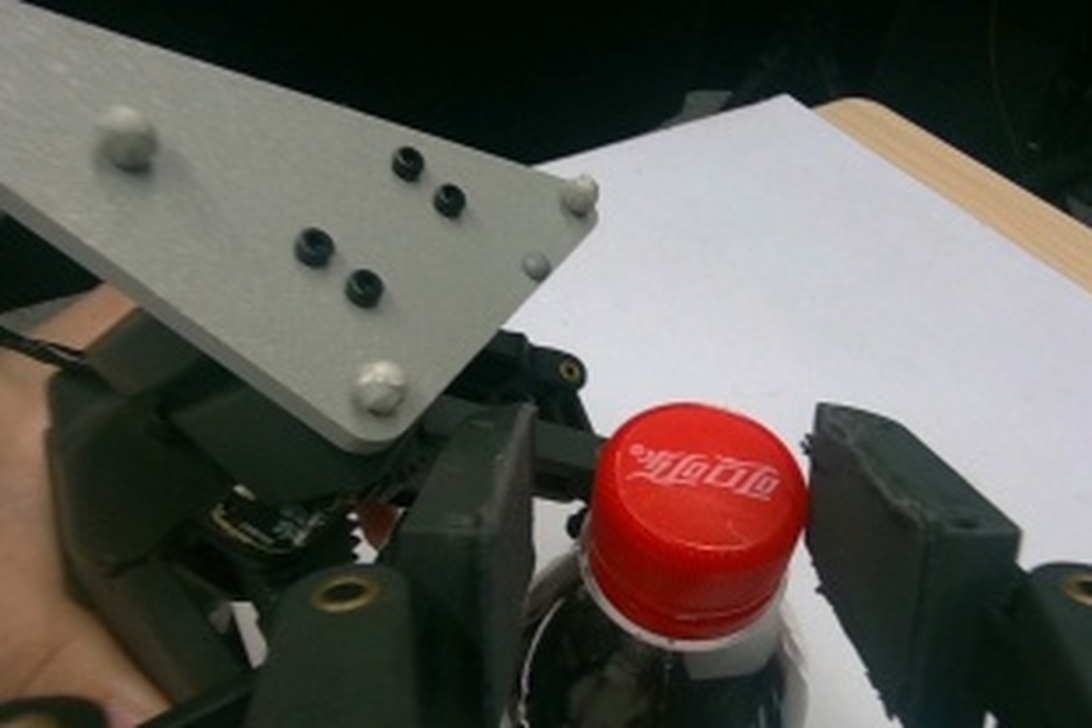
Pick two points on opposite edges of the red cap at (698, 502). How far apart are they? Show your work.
True size ≈ 3.5 cm
Edges: (669, 647), (718, 406)
Size in pixels = √((718 - 669)² + (647 - 406)²) = 246 px
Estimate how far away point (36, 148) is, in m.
0.075
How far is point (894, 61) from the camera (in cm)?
141.7
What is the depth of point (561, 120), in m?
1.386
